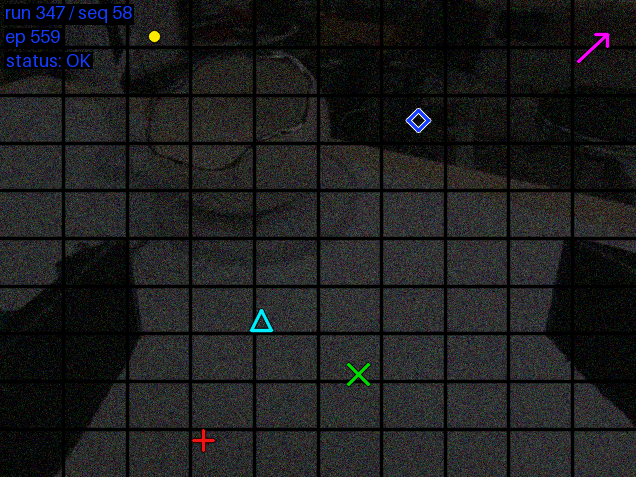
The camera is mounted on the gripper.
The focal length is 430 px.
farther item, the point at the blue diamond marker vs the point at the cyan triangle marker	the point at the blue diamond marker
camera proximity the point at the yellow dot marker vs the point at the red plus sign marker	the point at the red plus sign marker
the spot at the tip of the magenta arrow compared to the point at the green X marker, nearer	the point at the green X marker
